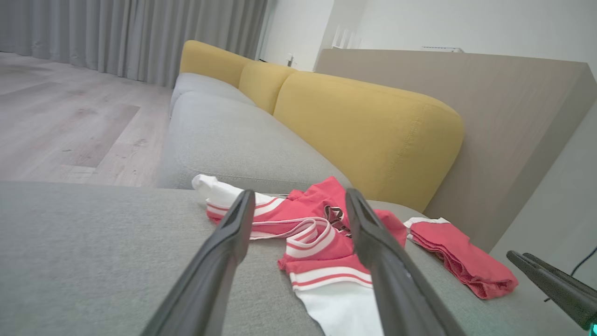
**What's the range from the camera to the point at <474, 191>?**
That's 77.2 cm.

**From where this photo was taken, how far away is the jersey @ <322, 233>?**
Its depth is about 26.5 cm.

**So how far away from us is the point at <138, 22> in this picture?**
257.3 cm from the camera.

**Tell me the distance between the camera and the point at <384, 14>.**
The point at <384, 14> sits about 156.6 cm away.

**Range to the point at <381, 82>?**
Depth: 118.9 cm.

